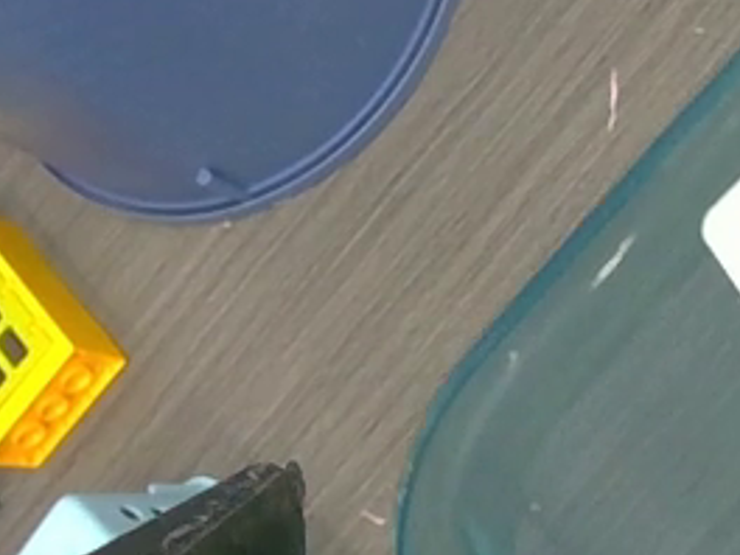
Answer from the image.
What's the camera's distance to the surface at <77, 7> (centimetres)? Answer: 41.6 centimetres
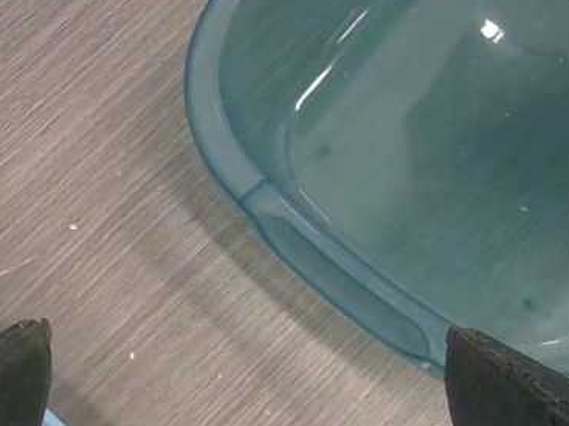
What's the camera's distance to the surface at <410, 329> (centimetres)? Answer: 26.1 centimetres
